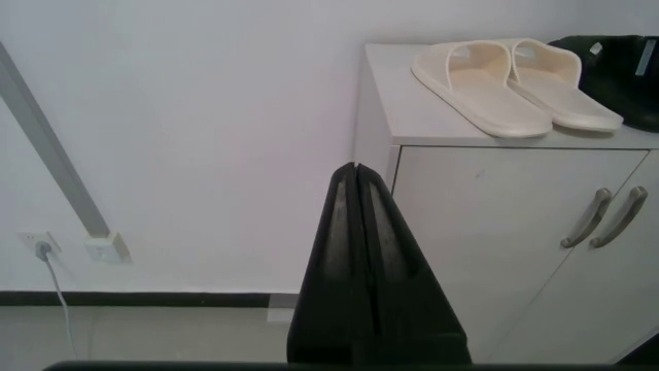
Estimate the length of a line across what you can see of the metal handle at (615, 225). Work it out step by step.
Real span ≈ 7.4 cm
Edge pixels: (597, 248), (643, 190)
Span in pixels = √((643 - 597)² + (248 - 190)²) = 74 px
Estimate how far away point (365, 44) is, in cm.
43.1
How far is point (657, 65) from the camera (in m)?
0.317
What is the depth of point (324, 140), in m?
0.530
